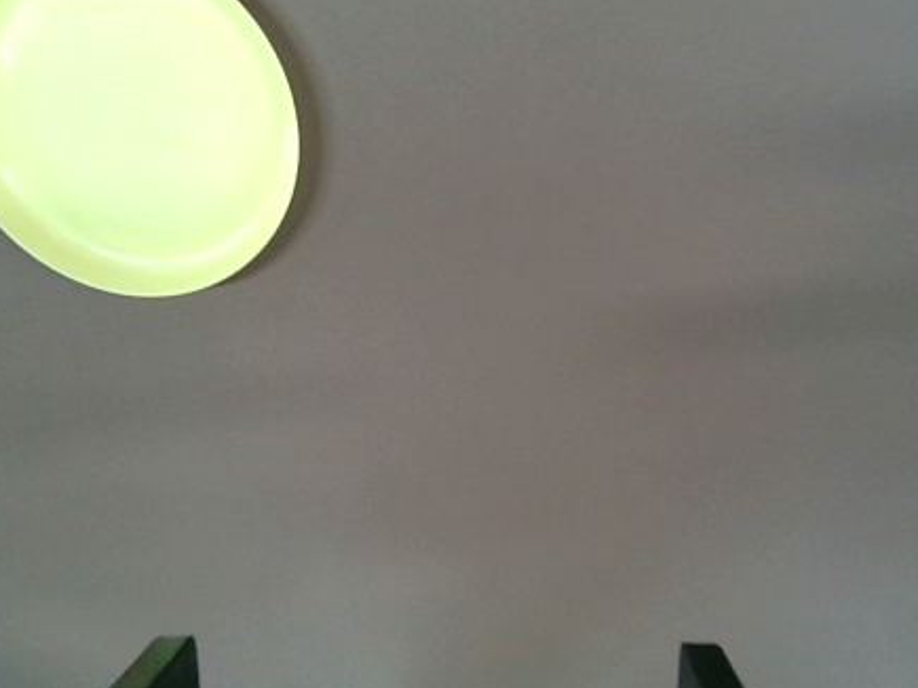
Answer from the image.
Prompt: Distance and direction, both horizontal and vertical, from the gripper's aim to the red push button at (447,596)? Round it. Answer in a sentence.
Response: I don't see a red push button.

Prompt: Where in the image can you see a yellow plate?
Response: (119,110)

